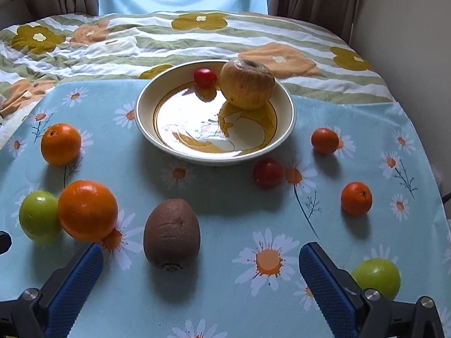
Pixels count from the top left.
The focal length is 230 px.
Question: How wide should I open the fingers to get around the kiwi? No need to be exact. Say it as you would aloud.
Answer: Five centimetres.

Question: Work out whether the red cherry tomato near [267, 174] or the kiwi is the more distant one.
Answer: The red cherry tomato.

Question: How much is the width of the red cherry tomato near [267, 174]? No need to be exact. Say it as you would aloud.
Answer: Three centimetres.

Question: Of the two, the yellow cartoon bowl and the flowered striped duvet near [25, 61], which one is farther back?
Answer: The flowered striped duvet.

